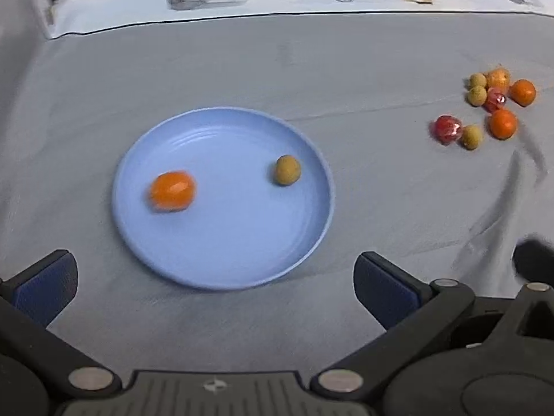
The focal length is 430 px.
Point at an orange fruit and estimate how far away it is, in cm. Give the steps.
Pixel: (172, 192)
Edge pixels: (149, 191), (195, 191)
Size in the image = 195 - 149 = 46 px
True size ~ 4.1 cm
Distance = focal length * true size / size in the image = 430 * 4.1 / 46 = 38.3 cm
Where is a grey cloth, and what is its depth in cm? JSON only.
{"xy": [16, 127], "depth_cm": 44.6}
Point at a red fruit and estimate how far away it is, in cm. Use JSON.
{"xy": [448, 127], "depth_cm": 43.7}
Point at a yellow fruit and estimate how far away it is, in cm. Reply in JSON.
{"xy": [286, 166], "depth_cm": 39.7}
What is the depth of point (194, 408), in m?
0.054
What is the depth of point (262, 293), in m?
0.341
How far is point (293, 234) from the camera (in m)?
0.371
